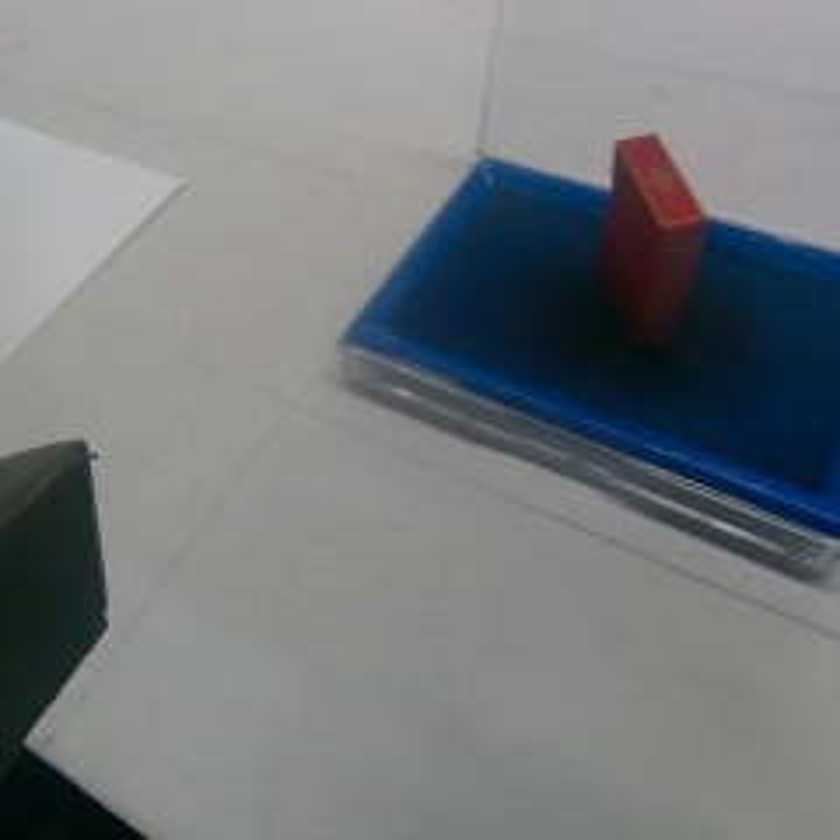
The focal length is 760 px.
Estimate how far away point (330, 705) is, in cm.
17.4
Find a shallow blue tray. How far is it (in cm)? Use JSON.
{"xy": [747, 411], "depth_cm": 18.5}
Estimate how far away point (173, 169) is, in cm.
29.0
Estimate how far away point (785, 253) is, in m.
0.21
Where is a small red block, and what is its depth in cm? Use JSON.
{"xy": [656, 218], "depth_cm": 16.8}
